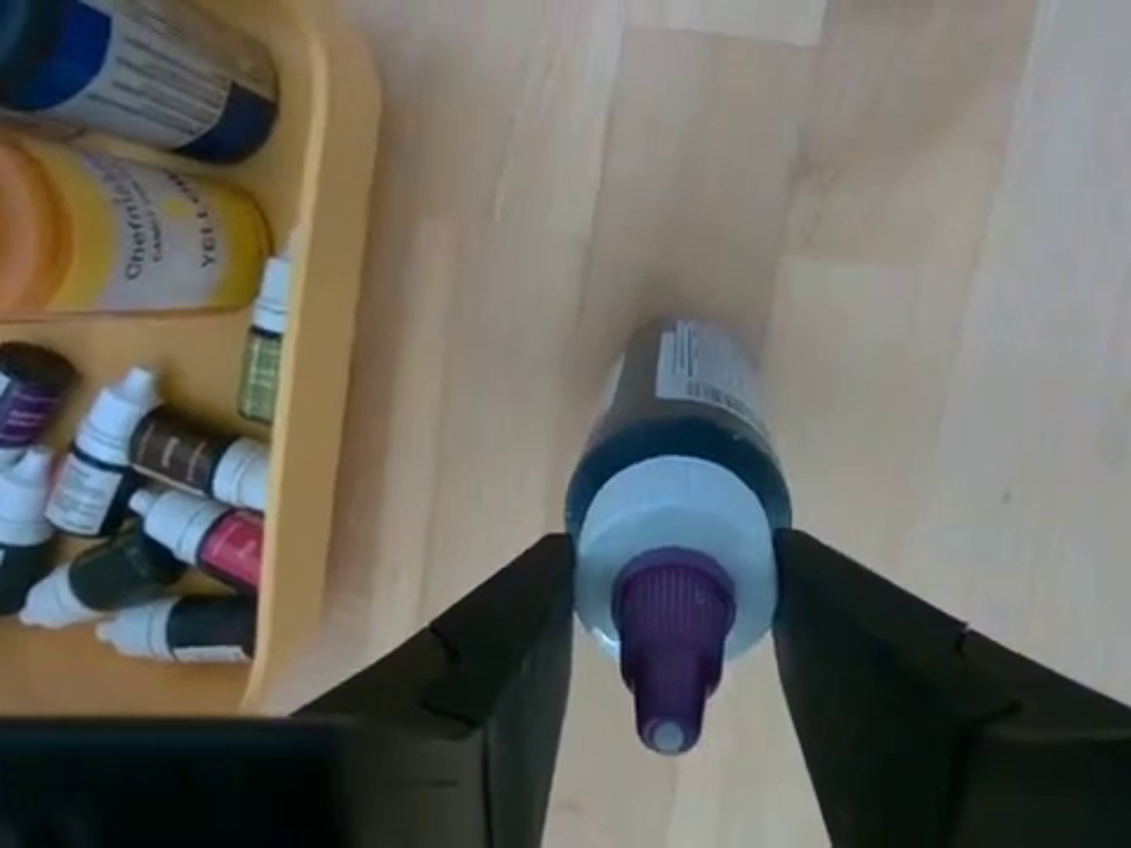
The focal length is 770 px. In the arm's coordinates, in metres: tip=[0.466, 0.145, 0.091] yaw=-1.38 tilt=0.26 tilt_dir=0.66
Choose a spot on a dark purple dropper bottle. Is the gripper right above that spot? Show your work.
Dark purple dropper bottle: pixel (675, 590)
Where the gripper would land: (680, 563)
Error right in the image ≈ -0.001 m
Error up in the image ≈ 0.002 m
Image right, in the arm's axes = (cos(yaw), sin(yaw)) = (cos(-1.38), sin(-1.38)) = (0.190, -0.982)
Image up, in the arm's axes = (-sin(yaw), cos(yaw)) = (0.982, 0.190)
Move = error right · image right + error up · image up = -0.001 · (0.190, -0.982) + 0.002 · (0.982, 0.190) = (0.002, 0.001) m
New position = tip + move = (0.466, 0.145) + (0.002, 0.001) = (0.468, 0.146) m
Distance to move = √(0.002² + 0.001²) = 0.002 m
Lined up (within 0.02 m)? 0.002 < 0.02, so yes
